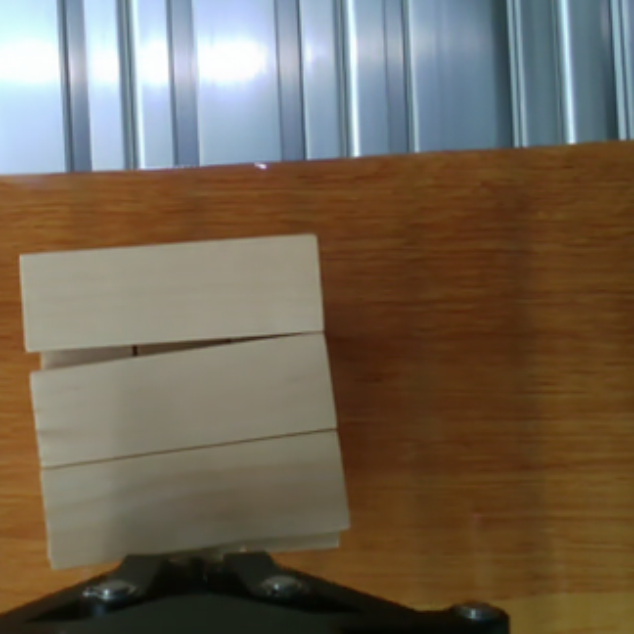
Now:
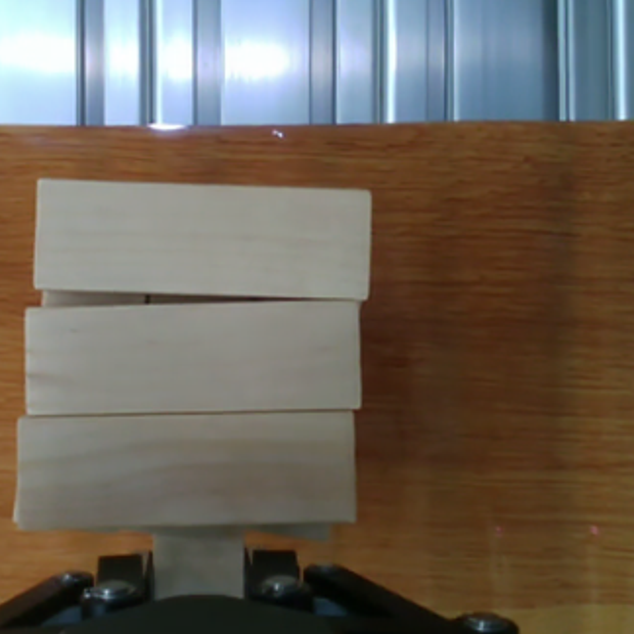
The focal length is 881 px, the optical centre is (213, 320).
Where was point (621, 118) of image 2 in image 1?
[570, 133]
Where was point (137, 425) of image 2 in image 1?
[133, 457]
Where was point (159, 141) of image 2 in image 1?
[143, 183]
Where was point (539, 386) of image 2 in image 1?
[504, 394]
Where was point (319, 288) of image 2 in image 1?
[285, 325]
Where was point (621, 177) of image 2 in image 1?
[572, 196]
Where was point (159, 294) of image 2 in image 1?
[147, 339]
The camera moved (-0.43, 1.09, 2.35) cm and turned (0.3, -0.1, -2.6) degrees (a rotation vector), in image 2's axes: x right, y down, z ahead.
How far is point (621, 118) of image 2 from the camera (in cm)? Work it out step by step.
In image 1: (570, 133)
Lens distortion: small
With the camera's turn undone = (570, 133) rotated by (-0.3, 0.1, 2.6) degrees = (579, 154)
Disparity in x = 579 - 621 = -42 px
Pixels from centre = 579 - 213 = 366 px
Depth = (focal length · move right - pixels from centre · move ahead) / disparity = (881 · (-0.43) - 366 · 2.35) / (-42) = (-378.83 - 860.1) / (-42) = -1238.93 / (-42) = 29.5 cm
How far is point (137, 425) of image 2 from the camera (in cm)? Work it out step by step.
In image 1: (133, 457)
Lens distortion: small
With the camera's turn undone = (133, 457) rotated by (-0.3, 0.1, 2.6) degrees = (128, 458)
Disparity in y = 458 - 425 = 33 px
Pixels from centre = 458 - 320 = 138 px
Depth = (focal length · move down - pixels from centre · move ahead) / disparity = (881 · 1.09 - 138 · 2.35) / 33 = (960.29 - 324.3) / 33 = 635.99 / 33 = 19.3 cm
